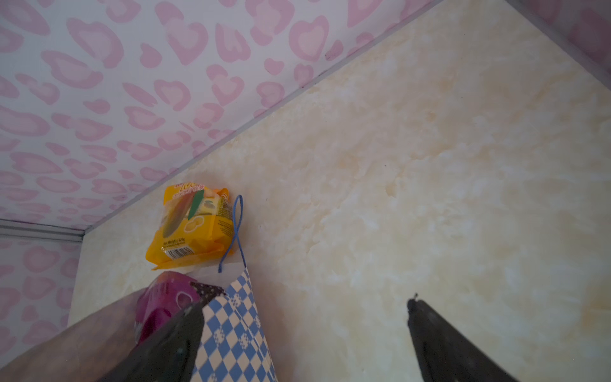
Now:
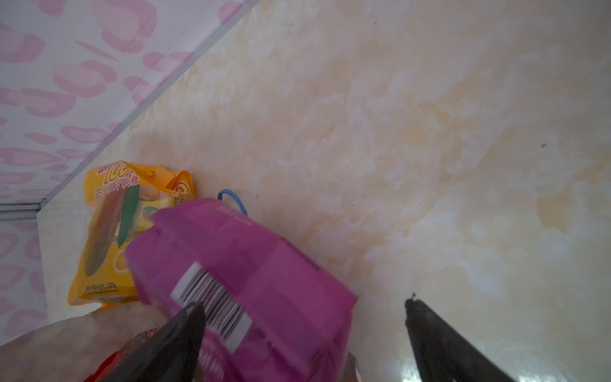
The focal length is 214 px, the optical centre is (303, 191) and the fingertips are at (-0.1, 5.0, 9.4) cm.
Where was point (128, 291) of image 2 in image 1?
[191, 242]
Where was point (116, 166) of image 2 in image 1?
[188, 182]
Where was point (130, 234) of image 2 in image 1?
[196, 214]
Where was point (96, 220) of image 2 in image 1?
[173, 209]
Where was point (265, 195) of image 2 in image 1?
[272, 198]
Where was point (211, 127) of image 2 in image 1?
[243, 166]
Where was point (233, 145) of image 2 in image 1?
[255, 174]
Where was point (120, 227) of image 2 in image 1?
[189, 210]
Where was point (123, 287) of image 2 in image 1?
[188, 240]
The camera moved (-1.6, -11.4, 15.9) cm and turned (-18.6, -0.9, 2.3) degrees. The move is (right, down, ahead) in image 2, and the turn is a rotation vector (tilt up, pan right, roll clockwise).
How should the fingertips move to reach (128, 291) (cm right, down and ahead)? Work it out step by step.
Same point in image 1: (191, 242)
Lens distortion: small
Without the rotation = (191, 242) rotated by (18.6, 0.9, -2.3) degrees = (199, 176)
Shift in y = 176 - 291 = -115 px
Pixels from centre = 176 - 191 = -15 px
Depth = (focal length * move down - pixels from centre * move ahead) / shift = (214 * (-11.4) - (-15) * 15.9) / (-115) = (-2439.6 - (-238.5)) / (-115) = -2201.1 / (-115) = 19.1 cm
Right of the camera ≈ -15.7 cm
Down from the camera ≈ 8.4 cm
Offset = (right, down, depth) - fingertips = (-15.7, 8.4, 19.1) - (-0.1, 5.0, 9.4) = (-15.6, 3.4, 9.7) cm
Is that point where the fingertips would close? no
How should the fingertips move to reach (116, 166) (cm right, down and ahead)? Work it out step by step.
Same point in image 1: (188, 182)
Lens distortion: small
Without the rotation = (188, 182) rotated by (18.6, 0.9, -2.3) degrees = (183, 114)
Shift in x = 183 - 116 = 67 px
Pixels from centre = 183 - 303 = -120 px
Depth = (focal length * move right - pixels from centre * move ahead) / shift = (214 * (-1.6) - (-120) * 15.9) / 67 = (-342.4 - (-1908)) / 67 = 1565.6 / 67 = 23.4 cm
Right of the camera = (x - centre x) * depth / focal length = (116 - 303) * 23.4 / 214 = -20.4 cm
Down from the camera = (y - centre y) * depth / focal length = (166 - 191) * 23.4 / 214 = -2.7 cm
Offset = (right, down, depth) - fingertips = (-20.4, -2.7, 23.4) - (-0.1, 5.0, 9.4) = (-20.3, -7.7, 14.0) cm
Is that point where the fingertips would close? no
